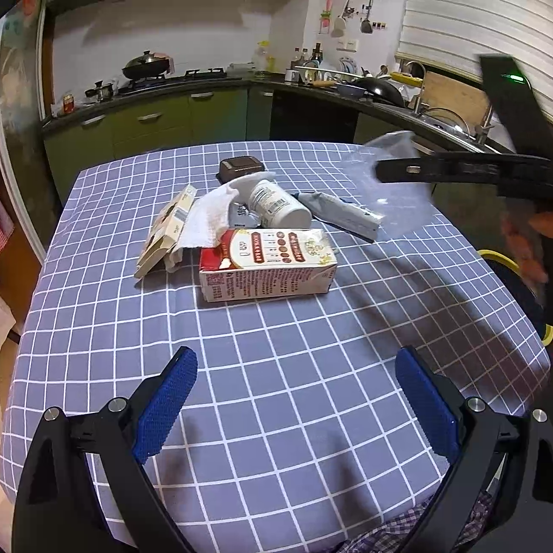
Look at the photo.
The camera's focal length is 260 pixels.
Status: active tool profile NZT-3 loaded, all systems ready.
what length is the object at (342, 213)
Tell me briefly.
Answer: Somewhere around 10.6 cm.
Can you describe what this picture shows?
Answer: A kitchen with a table covered in a checked cloth, where a red and cream box, a white bottle and other small items are grouped together, with gripper jaws in the foreground.
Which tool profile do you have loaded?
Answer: NZT-3
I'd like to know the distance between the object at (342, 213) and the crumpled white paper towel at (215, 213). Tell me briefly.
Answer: Around 15.3 cm, point to point.
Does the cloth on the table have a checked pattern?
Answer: Yes, it has a checked pattern.
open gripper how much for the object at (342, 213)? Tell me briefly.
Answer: It's about 3.2 cm across.
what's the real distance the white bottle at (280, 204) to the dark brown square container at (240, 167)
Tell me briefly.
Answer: 14.5 cm or so.
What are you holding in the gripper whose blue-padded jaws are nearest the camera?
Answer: Nothing, it's empty.
